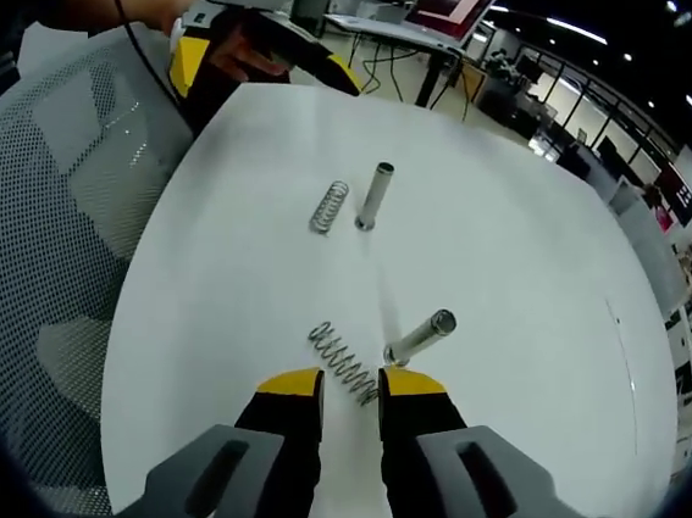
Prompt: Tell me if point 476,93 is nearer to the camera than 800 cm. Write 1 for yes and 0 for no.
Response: 1

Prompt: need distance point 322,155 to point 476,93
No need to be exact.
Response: around 500 cm

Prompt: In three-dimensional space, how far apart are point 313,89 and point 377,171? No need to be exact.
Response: around 35 cm

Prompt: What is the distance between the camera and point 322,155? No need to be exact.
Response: around 26 cm

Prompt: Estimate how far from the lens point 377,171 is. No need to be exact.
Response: around 16 cm

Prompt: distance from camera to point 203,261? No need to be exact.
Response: around 16 cm

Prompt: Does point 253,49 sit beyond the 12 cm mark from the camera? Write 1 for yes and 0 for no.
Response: 1

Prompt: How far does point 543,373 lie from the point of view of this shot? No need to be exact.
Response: around 15 cm

